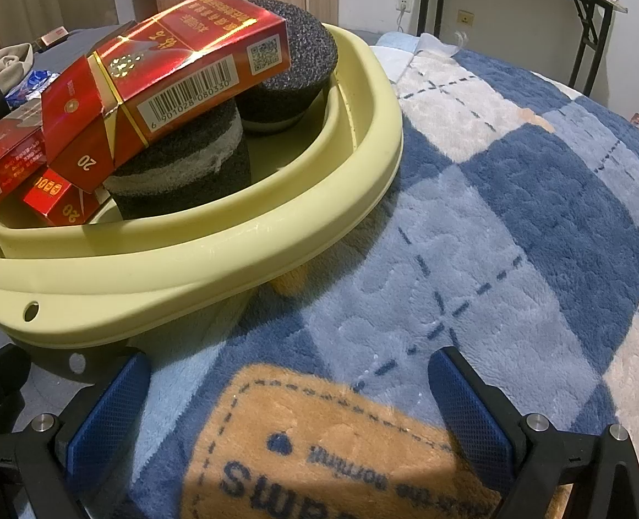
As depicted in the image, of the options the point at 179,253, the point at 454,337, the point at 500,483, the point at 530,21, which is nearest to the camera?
the point at 500,483

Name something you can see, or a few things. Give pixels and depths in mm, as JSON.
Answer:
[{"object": "blue checked blanket", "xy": [531, 185], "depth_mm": 165}, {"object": "tilted box", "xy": [174, 81], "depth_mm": 89}, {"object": "basin", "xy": [186, 274], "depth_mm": 97}, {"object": "sponge", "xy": [180, 169], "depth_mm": 114}]

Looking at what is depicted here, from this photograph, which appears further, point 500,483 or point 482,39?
point 482,39

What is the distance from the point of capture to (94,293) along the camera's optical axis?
0.09 metres

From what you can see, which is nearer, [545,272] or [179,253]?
[179,253]

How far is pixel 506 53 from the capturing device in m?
1.45

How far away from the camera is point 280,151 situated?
6.71 inches

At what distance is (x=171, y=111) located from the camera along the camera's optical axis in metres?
0.10

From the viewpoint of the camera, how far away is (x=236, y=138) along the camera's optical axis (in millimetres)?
125

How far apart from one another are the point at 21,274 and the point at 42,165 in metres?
0.09

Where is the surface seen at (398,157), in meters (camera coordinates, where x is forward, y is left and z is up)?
(0.131, -0.033, 0.041)

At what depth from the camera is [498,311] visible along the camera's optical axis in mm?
131

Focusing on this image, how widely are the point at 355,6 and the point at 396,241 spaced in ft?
6.88

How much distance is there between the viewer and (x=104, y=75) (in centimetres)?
8.8

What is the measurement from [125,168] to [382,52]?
250 millimetres

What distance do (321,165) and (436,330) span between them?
0.264 feet

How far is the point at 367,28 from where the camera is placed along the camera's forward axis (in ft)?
5.55

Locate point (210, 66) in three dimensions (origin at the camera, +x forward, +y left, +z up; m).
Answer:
(0.093, 0.034, 0.063)
